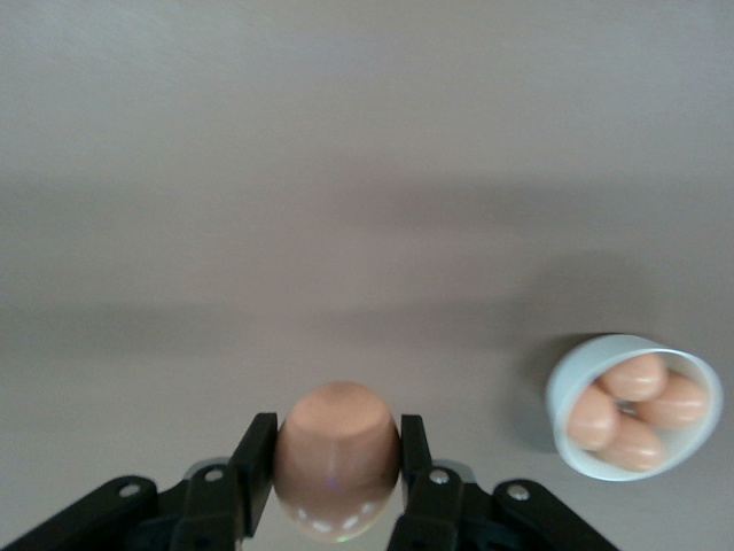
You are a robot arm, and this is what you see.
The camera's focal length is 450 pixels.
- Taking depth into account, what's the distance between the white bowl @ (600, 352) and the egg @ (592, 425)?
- 2.0 in.
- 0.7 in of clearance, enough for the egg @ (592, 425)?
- No.
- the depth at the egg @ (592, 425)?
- 12.4 in.
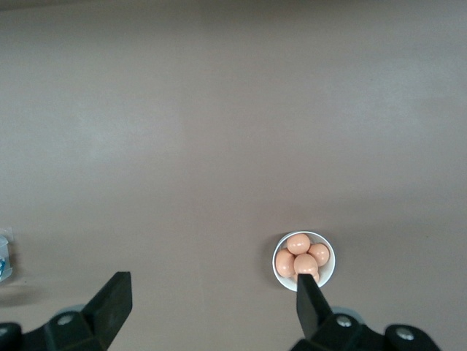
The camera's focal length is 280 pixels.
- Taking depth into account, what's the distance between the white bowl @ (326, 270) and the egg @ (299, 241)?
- 3.2 in.
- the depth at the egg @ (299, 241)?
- 20.6 in.
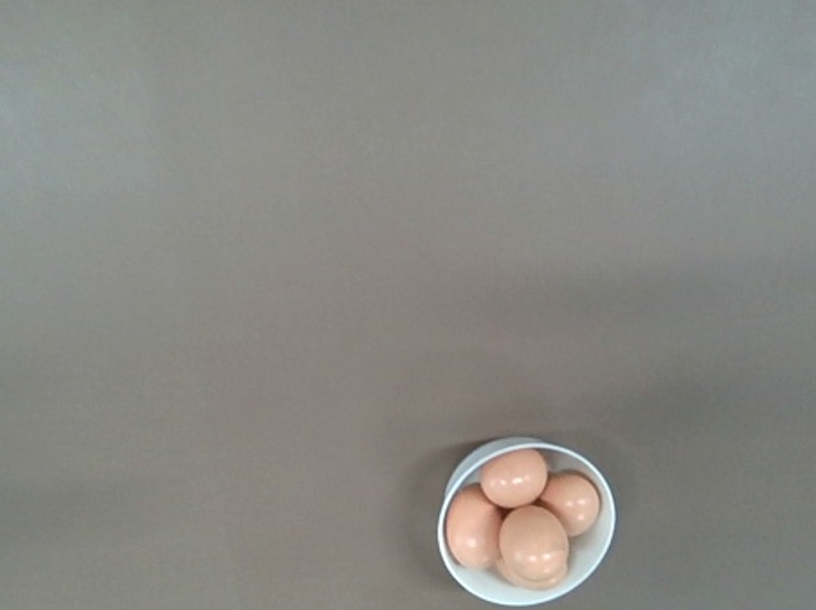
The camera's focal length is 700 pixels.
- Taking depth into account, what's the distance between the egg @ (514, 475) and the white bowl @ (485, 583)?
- 3.2 in.
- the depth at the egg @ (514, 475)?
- 17.3 in.
